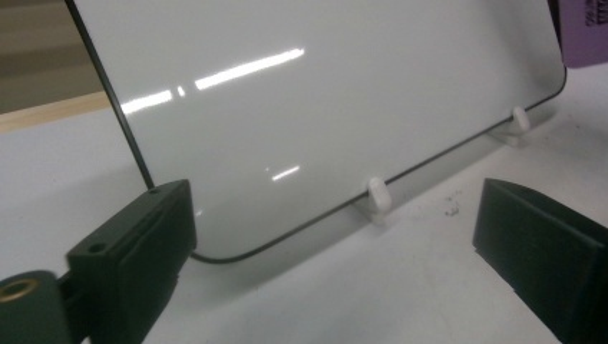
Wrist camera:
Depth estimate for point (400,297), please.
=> 18.1 cm
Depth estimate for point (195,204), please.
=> 16.4 cm
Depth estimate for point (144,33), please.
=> 15.7 cm
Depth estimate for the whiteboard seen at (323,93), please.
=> 19.6 cm
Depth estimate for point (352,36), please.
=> 20.6 cm
